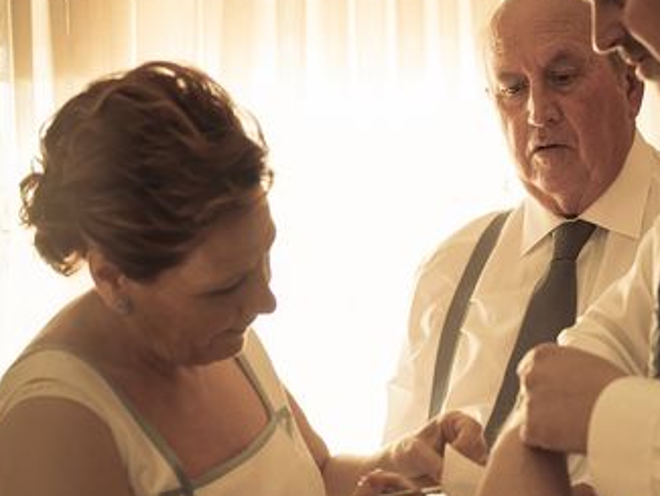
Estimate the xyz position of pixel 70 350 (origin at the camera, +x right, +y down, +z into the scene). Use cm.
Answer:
(-28, 11, 145)

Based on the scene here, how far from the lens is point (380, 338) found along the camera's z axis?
321 centimetres

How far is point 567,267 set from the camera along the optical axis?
2.04 metres

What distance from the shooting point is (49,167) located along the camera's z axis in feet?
4.94

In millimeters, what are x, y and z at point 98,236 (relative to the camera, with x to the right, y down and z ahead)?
(-252, -12, 1470)

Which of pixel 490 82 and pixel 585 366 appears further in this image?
pixel 490 82

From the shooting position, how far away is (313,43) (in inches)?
128

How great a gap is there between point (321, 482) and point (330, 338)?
4.96 ft

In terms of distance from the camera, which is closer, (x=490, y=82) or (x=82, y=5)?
(x=490, y=82)

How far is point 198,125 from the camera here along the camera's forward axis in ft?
4.84

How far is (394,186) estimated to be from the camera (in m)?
3.20

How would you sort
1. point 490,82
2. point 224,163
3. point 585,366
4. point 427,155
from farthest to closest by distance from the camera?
point 427,155, point 490,82, point 224,163, point 585,366

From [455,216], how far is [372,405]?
1.62 ft

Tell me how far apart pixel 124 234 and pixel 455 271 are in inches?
34.5

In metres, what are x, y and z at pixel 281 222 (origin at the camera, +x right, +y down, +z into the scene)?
(-0.12, -0.06, 3.23)

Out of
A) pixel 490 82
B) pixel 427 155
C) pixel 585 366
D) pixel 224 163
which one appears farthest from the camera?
pixel 427 155

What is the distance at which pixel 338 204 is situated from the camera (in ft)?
10.5

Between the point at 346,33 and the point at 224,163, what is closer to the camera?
the point at 224,163

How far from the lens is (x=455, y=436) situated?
168 cm

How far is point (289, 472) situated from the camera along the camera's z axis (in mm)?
1605

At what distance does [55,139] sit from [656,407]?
745 millimetres

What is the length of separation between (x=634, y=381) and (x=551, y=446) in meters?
0.11

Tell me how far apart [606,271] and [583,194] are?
14 centimetres
